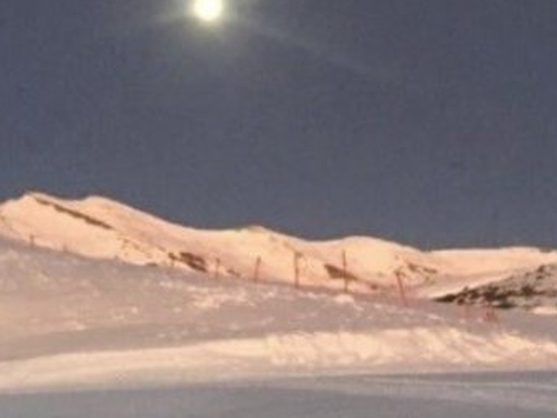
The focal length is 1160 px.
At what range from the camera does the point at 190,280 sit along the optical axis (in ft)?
94.8

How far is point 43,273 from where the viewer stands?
1084 inches

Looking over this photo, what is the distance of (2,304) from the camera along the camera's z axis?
24476 millimetres

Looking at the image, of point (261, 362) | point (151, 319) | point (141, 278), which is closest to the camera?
point (261, 362)

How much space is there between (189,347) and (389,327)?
483 cm

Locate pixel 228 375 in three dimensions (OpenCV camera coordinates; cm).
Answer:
(-71, 239, 1665)

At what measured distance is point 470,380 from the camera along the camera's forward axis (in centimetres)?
1446

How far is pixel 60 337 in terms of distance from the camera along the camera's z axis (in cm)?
2190

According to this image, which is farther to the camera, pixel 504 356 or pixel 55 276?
pixel 55 276

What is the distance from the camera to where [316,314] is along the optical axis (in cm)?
2508

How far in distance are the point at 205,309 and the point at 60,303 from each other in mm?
3097

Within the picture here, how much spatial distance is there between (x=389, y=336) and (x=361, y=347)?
3.54 feet

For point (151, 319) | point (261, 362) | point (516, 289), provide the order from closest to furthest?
point (261, 362) < point (151, 319) < point (516, 289)

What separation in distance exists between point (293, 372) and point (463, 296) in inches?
2048

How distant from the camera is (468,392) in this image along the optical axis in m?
12.4

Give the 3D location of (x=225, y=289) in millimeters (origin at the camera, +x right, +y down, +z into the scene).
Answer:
(-1243, 1905, 27379)

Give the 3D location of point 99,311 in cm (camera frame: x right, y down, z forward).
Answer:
(-372, 214, 2435)

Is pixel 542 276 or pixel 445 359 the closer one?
pixel 445 359

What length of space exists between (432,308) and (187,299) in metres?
7.38

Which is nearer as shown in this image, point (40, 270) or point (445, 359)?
point (445, 359)

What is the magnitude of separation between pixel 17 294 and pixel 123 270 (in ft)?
15.8

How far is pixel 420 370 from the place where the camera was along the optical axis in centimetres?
1765

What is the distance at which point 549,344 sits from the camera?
23.8m
